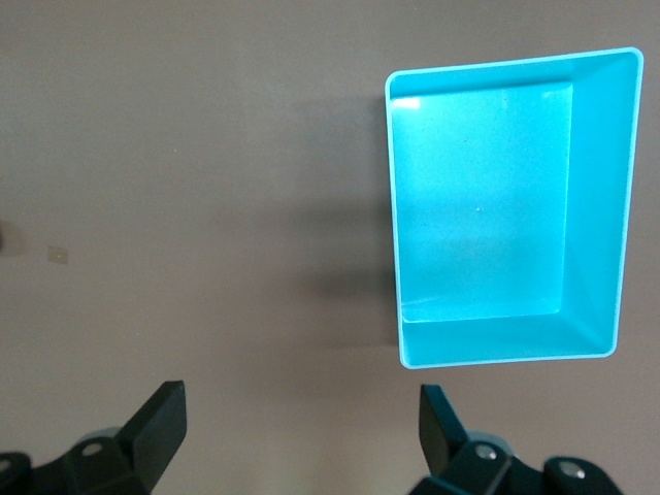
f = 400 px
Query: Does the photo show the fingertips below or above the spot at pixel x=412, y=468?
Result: above
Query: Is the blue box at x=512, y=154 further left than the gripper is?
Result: nope
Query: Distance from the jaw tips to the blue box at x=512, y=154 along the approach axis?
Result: 13.5 in
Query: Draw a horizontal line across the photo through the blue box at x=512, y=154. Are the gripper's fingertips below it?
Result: yep
